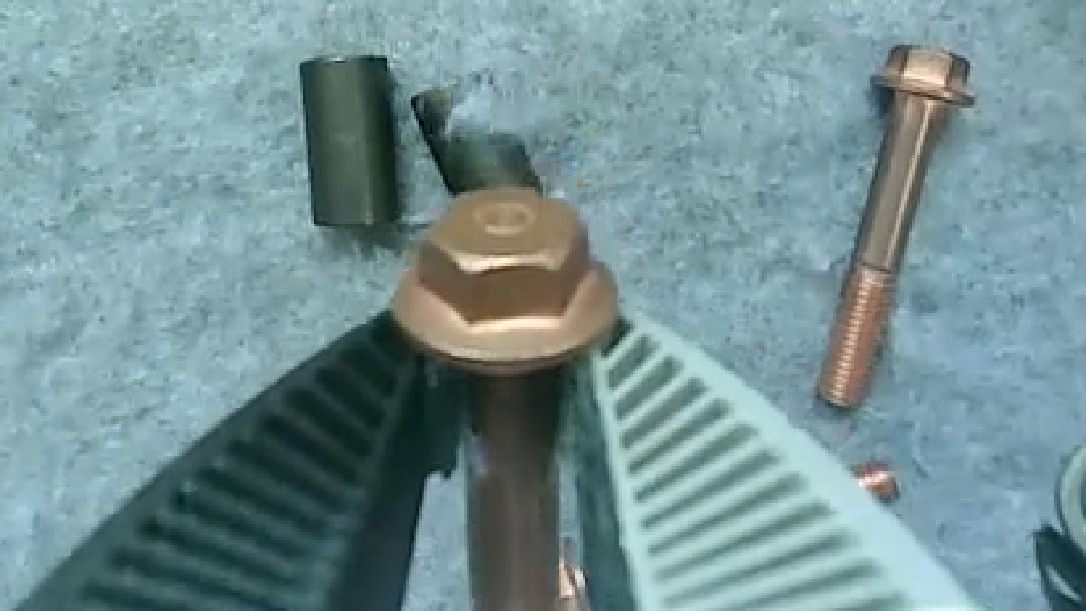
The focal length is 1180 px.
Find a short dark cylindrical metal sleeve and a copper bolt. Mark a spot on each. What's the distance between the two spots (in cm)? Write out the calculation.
Short dark cylindrical metal sleeve: pixel (343, 88), depth: about 23.6 cm
Copper bolt: pixel (923, 80), depth: about 23.2 cm
Offset in the image plane: about 11.4 cm
Depth offset = 23.6 - 23.2 = 0.4 cm
Straight-line distance = sqrt(offset in the image plane^2 + depth offset^2) = sqrt(11.4^2 + 0.4^2) = 11.4 cm
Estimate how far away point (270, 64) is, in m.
0.253
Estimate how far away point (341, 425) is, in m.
0.105
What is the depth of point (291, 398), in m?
0.108
